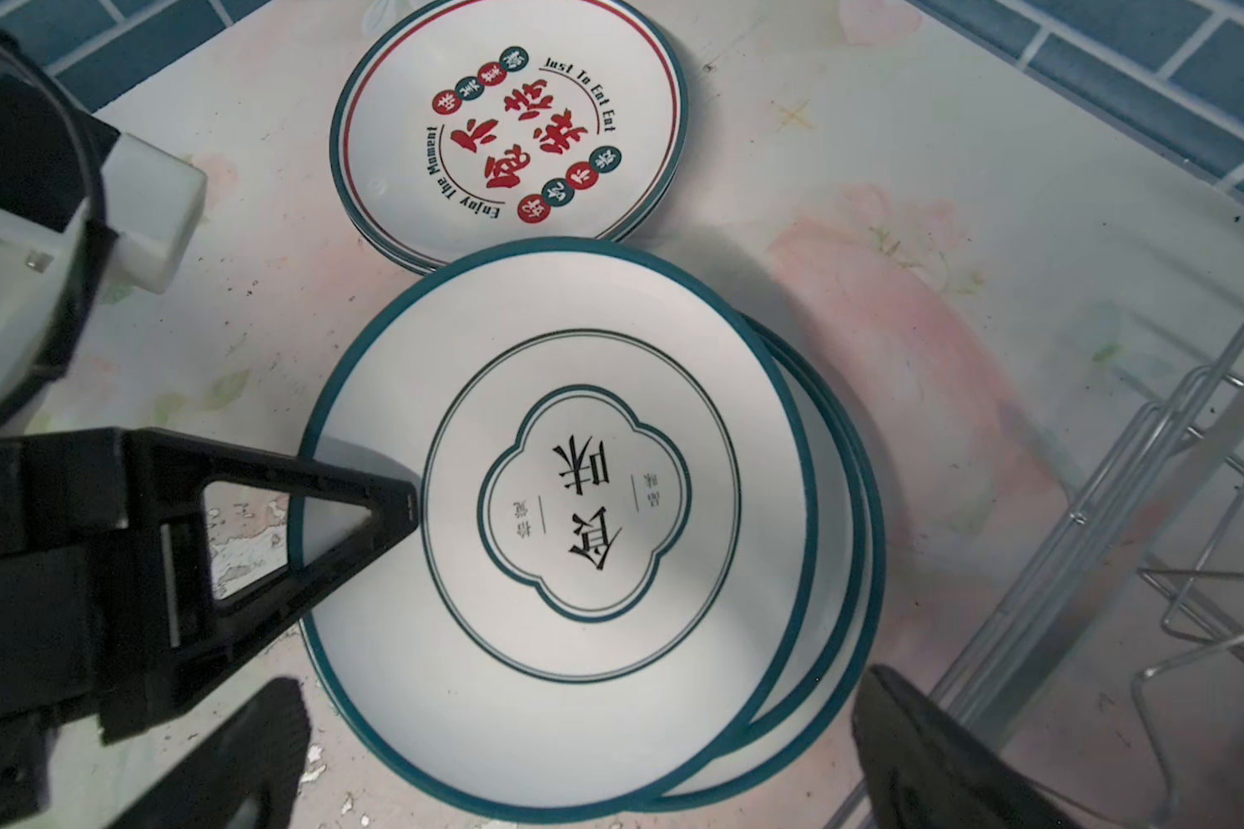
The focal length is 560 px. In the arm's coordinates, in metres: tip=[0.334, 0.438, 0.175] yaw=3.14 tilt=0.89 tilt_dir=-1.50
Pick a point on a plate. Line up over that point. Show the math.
Plate: at (511, 111)
Spot straight below the gripper: (594, 675)
Offset right in the picture ~ -0.043 m
Offset up in the picture ~ 0.284 m
Picture right, in the arm's axes = (cos(yaw), sin(yaw)) = (cos(3.14), sin(3.14)) = (-1.000, 0.002)
Picture up, in the arm's axes = (-sin(yaw), cos(yaw)) = (-0.002, -1.000)
Move = offset right * picture right + offset up * picture up = -0.043 * (-1.000, 0.002) + 0.284 * (-0.002, -1.000) = (0.042, -0.284) m
Target = tip + move = (0.334, 0.438) + (0.042, -0.284) = (0.376, 0.154) m
Length of the move = sqrt(0.042**2 + (-0.284)**2) = 0.287 m
Lined up before the move (within 0.02 m)? 0.287 >= 0.02, so no
